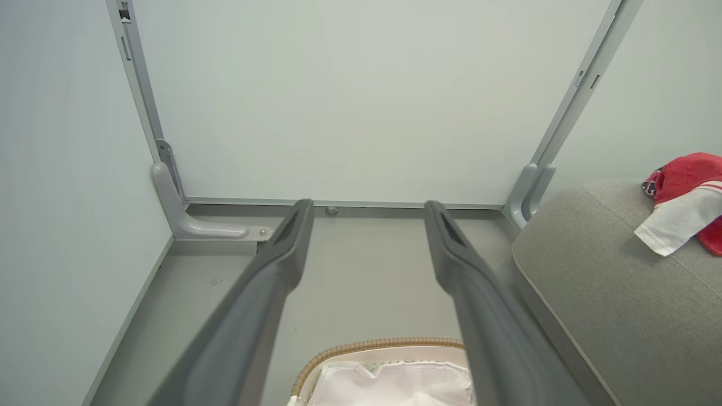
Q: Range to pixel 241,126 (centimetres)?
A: about 62.2 cm
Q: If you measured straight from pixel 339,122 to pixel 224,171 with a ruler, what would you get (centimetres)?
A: about 31.3 cm
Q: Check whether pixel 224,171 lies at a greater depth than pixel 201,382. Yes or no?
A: yes
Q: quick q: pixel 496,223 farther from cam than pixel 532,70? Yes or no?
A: yes
